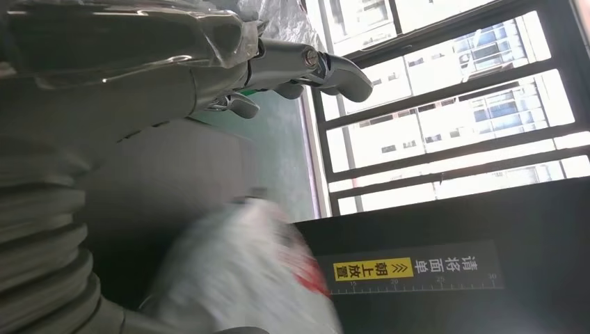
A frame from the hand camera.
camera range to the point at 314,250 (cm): 37.1
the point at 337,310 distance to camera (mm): 350
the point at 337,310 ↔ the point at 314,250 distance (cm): 7.4
